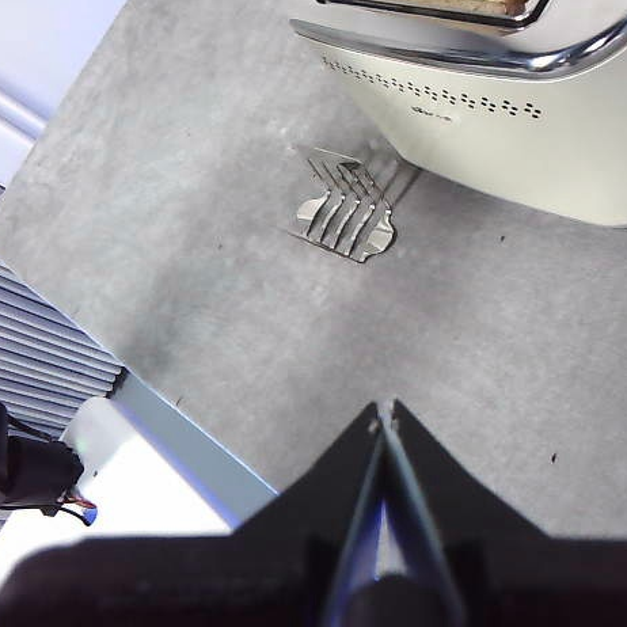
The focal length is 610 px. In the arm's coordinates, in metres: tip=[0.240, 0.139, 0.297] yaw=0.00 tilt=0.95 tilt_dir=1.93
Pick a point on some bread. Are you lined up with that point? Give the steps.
Bread: pixel (502, 2)
Where the gripper would land if it went straight down: (604, 570)
Offset right in the picture ≈ 0.019 m, after correcting for the viewing angle (in raw pixels, the point is left of the landing spot)
Offset up in the picture ≈ 0.233 m
Picture right, in the arm's axes = (cos(yaw), sin(yaw)) = (cos(0.00), sin(0.00)) = (1.000, 0.000)
Picture up, in the arm's axes = (-sin(yaw), cos(yaw)) = (0.000, 1.000)
Move = offset right · picture right + offset up · picture up = 0.019 · (1.000, 0.000) + 0.233 · (0.000, 1.000) = (0.019, 0.233) m
New position = tip + move = (0.240, 0.139) + (0.019, 0.233) = (0.259, 0.372) m
Length of the move = √(0.019² + 0.233²) = 0.234 m
Lined up (within 0.02 m)? 0.234 ≥ 0.02, so no
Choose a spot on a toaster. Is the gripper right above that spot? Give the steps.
Toaster: pixel (584, 107)
Where the gripper would land if it went straight down: (604, 570)
Offset right in the picture ≈ 0.044 m, after correcting for the viewing angle (in raw pixels, the point is left of the landing spot)
Offset up in the picture ≈ 0.191 m
Picture right, in the arm's axes = (cos(yaw), sin(yaw)) = (cos(0.00), sin(0.00)) = (1.000, 0.000)
Picture up, in the arm's axes = (-sin(yaw), cos(yaw)) = (0.000, 1.000)
Move = offset right · picture right + offset up · picture up = 0.044 · (1.000, 0.000) + 0.191 · (0.000, 1.000) = (0.044, 0.191) m
New position = tip + move = (0.240, 0.139) + (0.044, 0.191) = (0.284, 0.330) m
Length of the move = √(0.044² + 0.191²) = 0.196 m
Lined up (within 0.02 m)? 0.196 ≥ 0.02, so no
